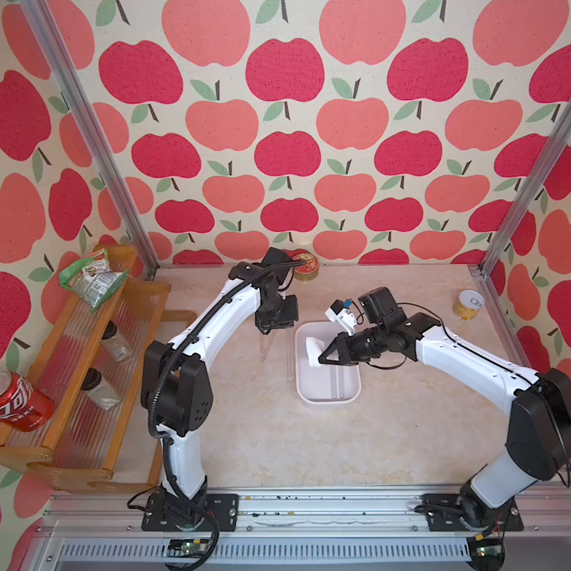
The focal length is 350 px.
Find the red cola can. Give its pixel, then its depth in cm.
(9, 397), 51.6 cm
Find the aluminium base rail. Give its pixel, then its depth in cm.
(307, 531), 74.3 cm
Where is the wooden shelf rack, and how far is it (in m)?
(79, 369), 0.656 m
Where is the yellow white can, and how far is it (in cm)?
(469, 303), 105.7 cm
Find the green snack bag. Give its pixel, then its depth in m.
(91, 278), 0.743 m
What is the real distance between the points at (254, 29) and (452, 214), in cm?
75.0
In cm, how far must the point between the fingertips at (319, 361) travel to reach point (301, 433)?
20.6
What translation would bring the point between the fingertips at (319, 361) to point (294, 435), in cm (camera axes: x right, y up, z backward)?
-5.7, -19.4, -6.0
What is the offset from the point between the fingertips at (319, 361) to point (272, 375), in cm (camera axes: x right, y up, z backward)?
-12.1, -6.8, -16.0
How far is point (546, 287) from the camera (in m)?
0.958
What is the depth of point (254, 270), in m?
0.647
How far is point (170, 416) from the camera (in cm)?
51.0
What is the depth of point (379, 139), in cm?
94.6
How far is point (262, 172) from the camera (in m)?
1.009
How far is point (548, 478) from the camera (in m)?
0.458
